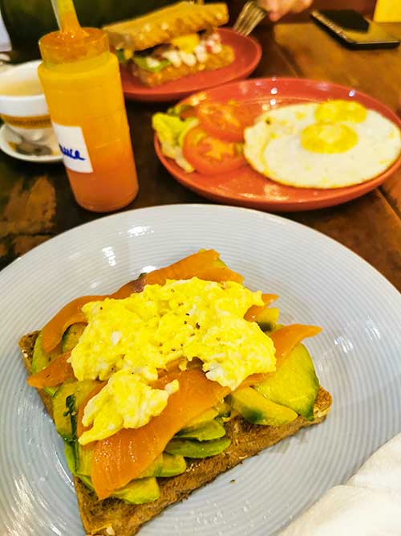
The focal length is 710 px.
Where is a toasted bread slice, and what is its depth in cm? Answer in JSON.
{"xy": [184, 68], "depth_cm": 68.5}
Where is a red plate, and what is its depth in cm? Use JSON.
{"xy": [203, 78], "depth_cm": 69.4}
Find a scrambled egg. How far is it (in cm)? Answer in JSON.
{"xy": [161, 343], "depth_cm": 36.5}
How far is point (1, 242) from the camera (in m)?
0.491
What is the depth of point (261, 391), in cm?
36.9
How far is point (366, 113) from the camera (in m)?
0.584
